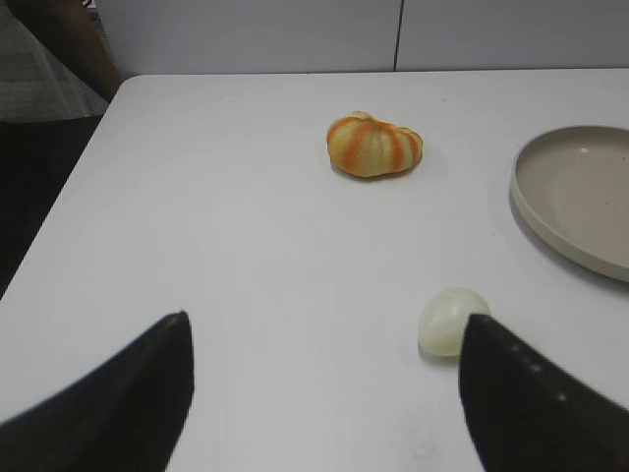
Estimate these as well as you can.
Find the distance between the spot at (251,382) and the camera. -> 36.7 centimetres
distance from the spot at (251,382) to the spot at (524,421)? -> 30.6 centimetres
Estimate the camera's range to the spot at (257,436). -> 33.9 centimetres
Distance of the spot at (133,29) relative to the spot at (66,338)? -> 44.6 centimetres
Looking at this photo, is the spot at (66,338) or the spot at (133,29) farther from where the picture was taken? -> the spot at (133,29)
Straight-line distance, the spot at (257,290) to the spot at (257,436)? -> 12.3 centimetres
